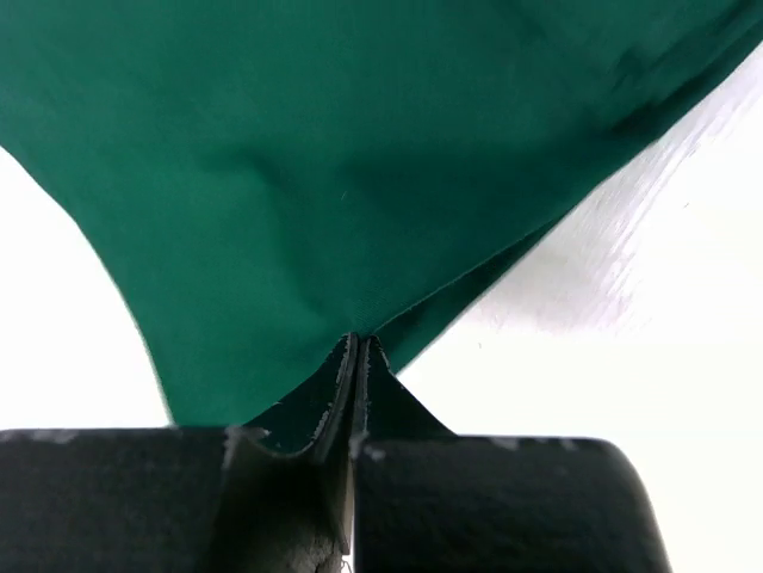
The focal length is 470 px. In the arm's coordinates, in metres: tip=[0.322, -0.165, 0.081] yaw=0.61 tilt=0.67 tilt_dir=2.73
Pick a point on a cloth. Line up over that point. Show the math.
Cloth: pixel (287, 176)
Where the gripper would land: (418, 294)
Error right in the picture ≈ -0.061 m
Error up in the picture ≈ 0.047 m
Picture right, in the arm's axes = (cos(yaw), sin(yaw)) = (cos(0.61), sin(0.61)) = (0.820, 0.573)
Picture up, in the arm's axes = (-sin(yaw), cos(yaw)) = (-0.573, 0.820)
Move = error right * picture right + error up * picture up = -0.061 * (0.820, 0.573) + 0.047 * (-0.573, 0.820) = (-0.077, 0.004) m
Target = tip + move = (0.322, -0.165) + (-0.077, 0.004) = (0.245, -0.161) m
Length of the move = sqrt((-0.077)^2 + 0.004^2) = 0.077 m
Lined up before the move (within 0.02 m)? 0.077 >= 0.02, so no
